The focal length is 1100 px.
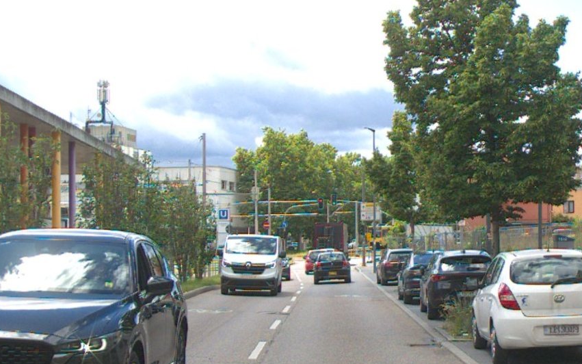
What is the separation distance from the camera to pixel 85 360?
27.9 ft

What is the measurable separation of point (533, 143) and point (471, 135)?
241 centimetres

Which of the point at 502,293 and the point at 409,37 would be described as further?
the point at 409,37

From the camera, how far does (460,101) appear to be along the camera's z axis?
19.2 metres

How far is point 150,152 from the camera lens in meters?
31.8

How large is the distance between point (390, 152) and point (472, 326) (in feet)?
66.8

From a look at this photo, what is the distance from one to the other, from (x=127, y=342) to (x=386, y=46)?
12.1 meters

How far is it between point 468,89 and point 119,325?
11359 mm

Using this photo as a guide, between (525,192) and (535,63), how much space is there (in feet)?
6.86

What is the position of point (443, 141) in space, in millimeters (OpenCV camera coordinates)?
(2864, -730, 20693)

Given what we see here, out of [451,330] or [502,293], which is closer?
[502,293]

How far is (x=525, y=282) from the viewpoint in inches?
564

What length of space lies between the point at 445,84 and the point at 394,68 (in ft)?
3.43

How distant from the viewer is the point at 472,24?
21184 mm

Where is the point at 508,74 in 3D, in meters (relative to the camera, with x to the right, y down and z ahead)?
(4.17, -1.97, 21.03)

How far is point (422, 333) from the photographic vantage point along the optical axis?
67.8ft

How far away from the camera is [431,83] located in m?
20.5

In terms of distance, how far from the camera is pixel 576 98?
20.4 m

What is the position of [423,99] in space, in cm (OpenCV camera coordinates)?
(252, -150, 2092)

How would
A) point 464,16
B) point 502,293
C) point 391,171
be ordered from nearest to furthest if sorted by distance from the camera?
point 502,293
point 464,16
point 391,171

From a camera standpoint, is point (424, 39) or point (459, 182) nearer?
point (459, 182)

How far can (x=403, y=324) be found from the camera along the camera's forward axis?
75.3 feet

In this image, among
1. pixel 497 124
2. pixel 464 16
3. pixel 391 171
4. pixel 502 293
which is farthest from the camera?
pixel 391 171
